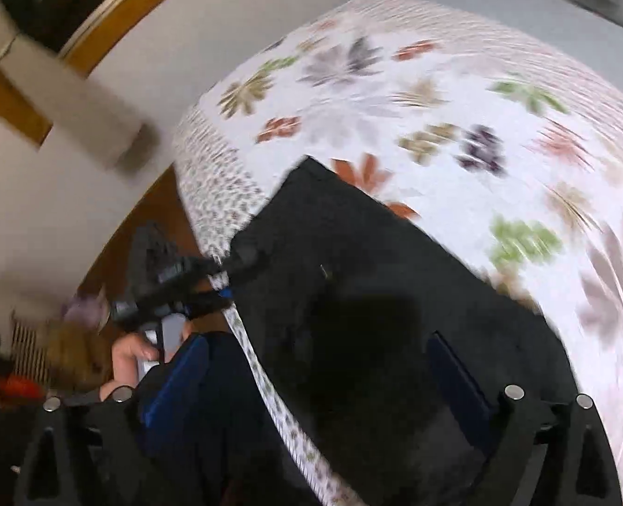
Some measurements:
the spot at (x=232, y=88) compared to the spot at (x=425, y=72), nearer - The spot at (x=425, y=72)
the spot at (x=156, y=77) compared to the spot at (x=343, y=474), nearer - The spot at (x=343, y=474)
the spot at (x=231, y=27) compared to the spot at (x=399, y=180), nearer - The spot at (x=399, y=180)
